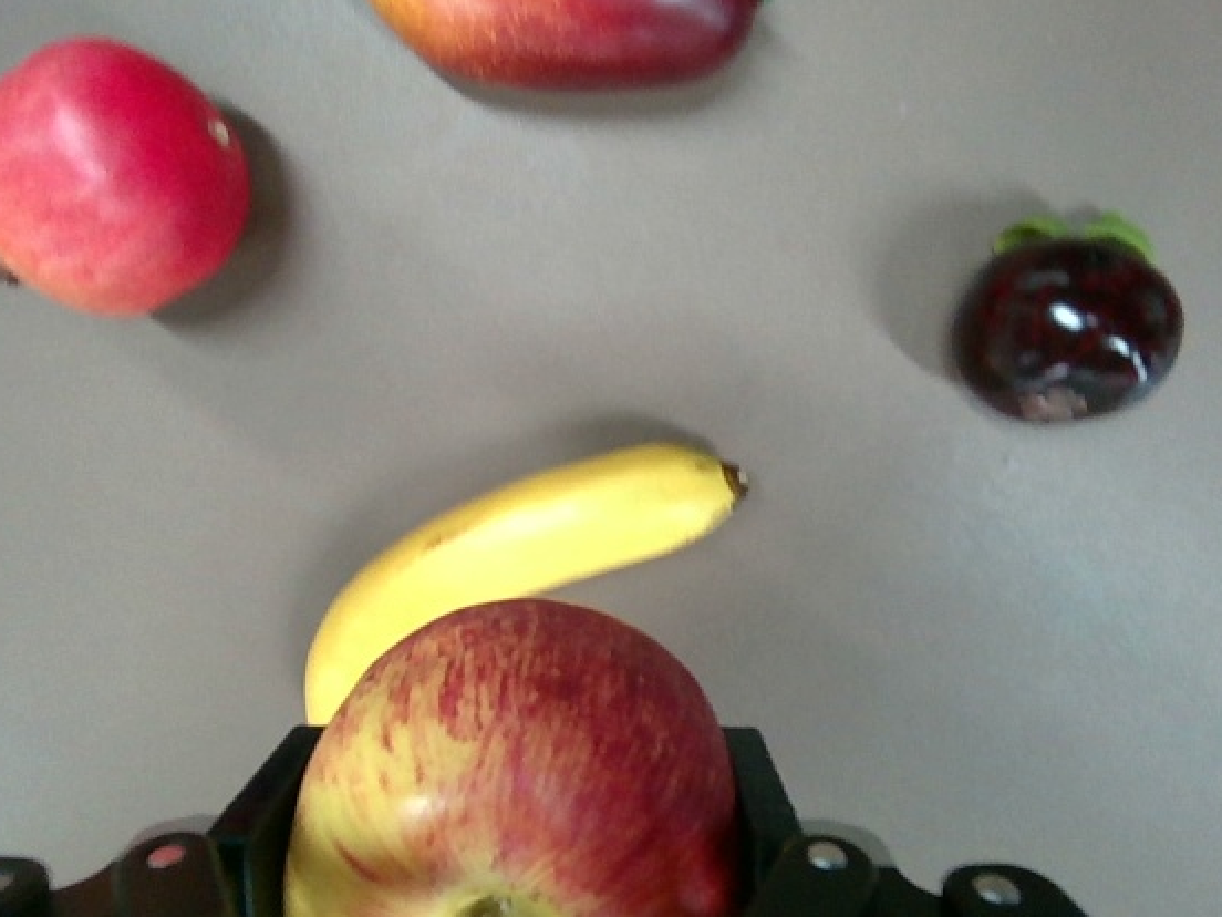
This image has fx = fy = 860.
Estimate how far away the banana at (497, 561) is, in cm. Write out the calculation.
True span ≈ 15.7 cm
Edge pixels: (308, 655), (711, 456)
Span in pixels = √((711 - 308)² + (655 - 456)²) = 449 px
Depth = focal length · true span / span in pixels = 860 · 15.7 / 449 = 30.1 cm
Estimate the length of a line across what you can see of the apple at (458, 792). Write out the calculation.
True span ≈ 6.3 cm
Edge pixels: (299, 792), (733, 792)
Span in pixels = 733 - 299 = 434 px
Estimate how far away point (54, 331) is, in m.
0.315
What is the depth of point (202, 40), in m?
0.288
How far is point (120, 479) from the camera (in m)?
0.326
